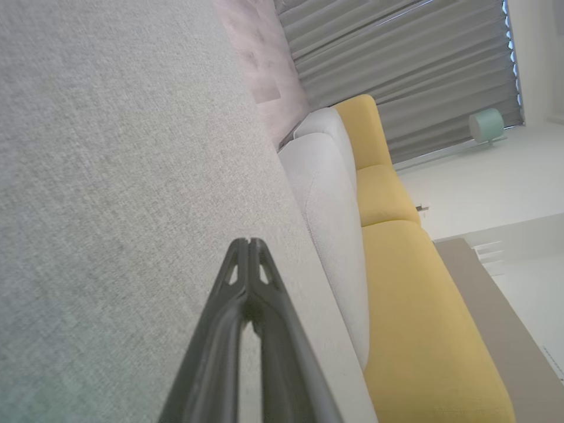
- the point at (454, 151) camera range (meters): 3.3
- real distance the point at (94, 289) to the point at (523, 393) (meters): 1.4
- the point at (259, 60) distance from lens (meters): 2.0
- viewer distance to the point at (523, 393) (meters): 1.0
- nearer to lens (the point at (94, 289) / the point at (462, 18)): point at (94, 289)
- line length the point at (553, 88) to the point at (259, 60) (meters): 3.0
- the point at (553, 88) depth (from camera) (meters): 3.0
